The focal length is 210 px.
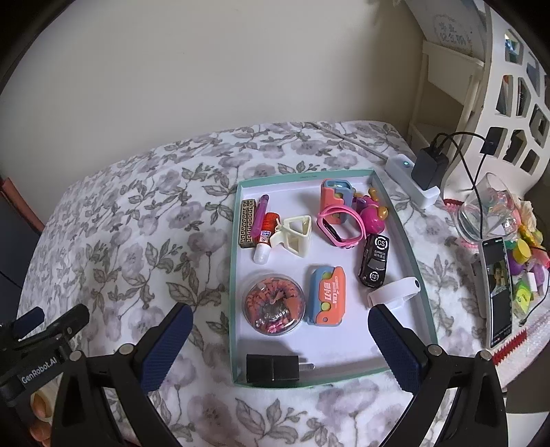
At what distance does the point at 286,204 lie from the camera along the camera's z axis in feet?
1.088

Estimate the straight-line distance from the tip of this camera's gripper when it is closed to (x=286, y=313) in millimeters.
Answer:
94

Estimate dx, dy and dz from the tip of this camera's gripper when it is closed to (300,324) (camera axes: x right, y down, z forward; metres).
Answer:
(0.025, 0.059, 0.104)

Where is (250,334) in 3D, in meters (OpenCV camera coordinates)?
(-0.033, 0.108, 0.233)

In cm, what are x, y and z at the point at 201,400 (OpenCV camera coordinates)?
(-9.3, 19.1, 18.9)

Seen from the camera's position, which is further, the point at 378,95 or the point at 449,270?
the point at 378,95

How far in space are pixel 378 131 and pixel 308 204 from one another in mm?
322

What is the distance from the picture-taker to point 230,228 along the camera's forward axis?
323 millimetres

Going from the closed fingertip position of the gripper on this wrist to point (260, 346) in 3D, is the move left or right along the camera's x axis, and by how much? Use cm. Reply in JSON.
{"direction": "left", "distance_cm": 2.3}

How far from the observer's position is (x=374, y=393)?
17.5 cm

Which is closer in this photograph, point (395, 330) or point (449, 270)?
point (395, 330)

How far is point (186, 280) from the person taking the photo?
11.11 inches

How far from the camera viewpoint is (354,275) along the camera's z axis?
257 millimetres

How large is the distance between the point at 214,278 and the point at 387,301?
221 millimetres

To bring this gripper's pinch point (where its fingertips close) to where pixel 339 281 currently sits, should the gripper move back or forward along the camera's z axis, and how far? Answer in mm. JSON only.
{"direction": "forward", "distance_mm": 105}

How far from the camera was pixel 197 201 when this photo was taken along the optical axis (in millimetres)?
364

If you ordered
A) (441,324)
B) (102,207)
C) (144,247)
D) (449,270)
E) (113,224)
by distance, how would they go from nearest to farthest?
(441,324) → (449,270) → (144,247) → (113,224) → (102,207)

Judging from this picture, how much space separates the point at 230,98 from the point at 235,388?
591 mm

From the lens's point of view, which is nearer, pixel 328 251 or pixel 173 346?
pixel 173 346

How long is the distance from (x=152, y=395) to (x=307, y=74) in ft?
2.265

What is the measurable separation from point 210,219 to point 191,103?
36.5cm

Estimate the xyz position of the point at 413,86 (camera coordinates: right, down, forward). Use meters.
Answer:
(0.371, -0.430, 0.376)

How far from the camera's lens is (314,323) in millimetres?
217

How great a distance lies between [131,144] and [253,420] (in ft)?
2.499

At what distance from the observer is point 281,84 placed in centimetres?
41.7

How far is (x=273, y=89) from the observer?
0.426 meters

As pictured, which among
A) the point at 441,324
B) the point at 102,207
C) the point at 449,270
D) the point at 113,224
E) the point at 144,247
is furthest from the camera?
the point at 102,207
